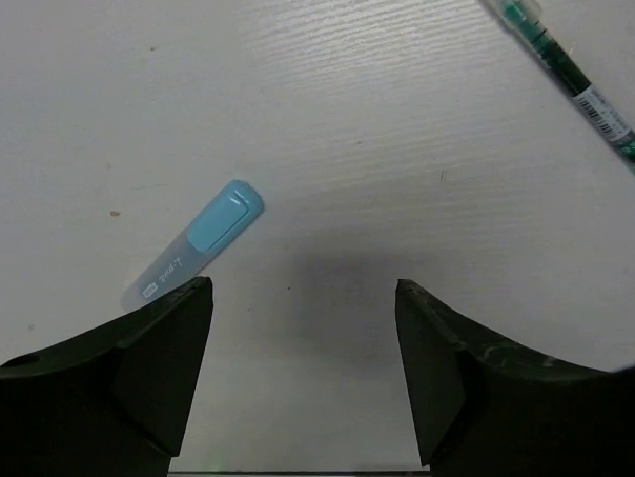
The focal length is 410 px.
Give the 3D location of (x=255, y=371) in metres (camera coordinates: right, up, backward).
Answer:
(-0.042, -0.090, -0.279)

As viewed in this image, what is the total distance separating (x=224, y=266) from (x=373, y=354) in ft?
0.357

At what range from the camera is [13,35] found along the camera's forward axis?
9.23 inches

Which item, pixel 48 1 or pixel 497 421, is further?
pixel 48 1

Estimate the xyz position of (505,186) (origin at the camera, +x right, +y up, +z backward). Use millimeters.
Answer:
(99, 27, -218)

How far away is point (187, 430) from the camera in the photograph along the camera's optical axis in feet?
1.001

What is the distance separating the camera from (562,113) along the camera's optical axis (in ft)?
0.667

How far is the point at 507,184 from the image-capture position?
21.8cm

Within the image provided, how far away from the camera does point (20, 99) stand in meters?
0.246

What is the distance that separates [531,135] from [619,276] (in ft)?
0.305

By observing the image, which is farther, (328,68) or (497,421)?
(328,68)

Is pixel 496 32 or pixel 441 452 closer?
pixel 441 452

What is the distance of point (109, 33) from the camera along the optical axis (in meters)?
0.226

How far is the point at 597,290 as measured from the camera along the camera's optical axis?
227 mm

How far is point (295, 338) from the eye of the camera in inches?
10.47

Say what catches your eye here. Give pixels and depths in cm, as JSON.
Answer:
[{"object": "green pen", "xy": [572, 74], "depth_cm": 19.3}, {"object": "light blue marker", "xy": [195, 245], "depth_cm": 24.0}, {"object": "desk", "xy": [356, 142], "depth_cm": 22.3}]

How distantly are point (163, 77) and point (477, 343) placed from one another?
8.54 inches

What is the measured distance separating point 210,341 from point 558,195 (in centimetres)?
22.7
